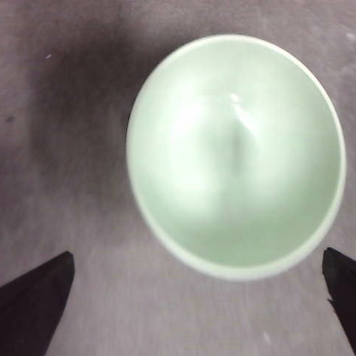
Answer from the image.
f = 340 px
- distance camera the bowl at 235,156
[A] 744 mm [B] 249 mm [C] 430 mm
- B
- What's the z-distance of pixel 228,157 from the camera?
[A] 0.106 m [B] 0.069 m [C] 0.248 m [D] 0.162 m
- C
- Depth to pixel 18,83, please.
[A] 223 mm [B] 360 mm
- A
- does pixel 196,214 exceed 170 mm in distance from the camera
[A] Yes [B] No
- A
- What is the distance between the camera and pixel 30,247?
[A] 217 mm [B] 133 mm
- A
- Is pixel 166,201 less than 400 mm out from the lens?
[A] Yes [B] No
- A
